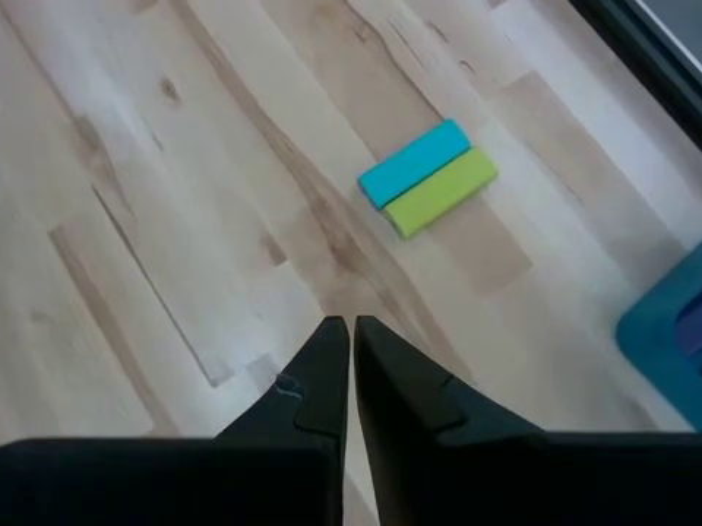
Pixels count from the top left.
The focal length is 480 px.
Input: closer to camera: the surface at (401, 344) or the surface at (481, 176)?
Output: surface at (401, 344)
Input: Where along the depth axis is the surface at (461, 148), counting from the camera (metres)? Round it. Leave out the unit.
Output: 0.32
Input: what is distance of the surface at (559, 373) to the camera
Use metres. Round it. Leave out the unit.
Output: 0.31
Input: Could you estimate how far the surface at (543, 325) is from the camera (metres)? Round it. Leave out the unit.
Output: 0.32
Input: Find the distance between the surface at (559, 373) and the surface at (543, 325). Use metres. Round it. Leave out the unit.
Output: 0.03
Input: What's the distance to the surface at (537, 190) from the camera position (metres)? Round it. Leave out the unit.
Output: 0.33
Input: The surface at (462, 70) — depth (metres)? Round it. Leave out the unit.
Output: 0.34
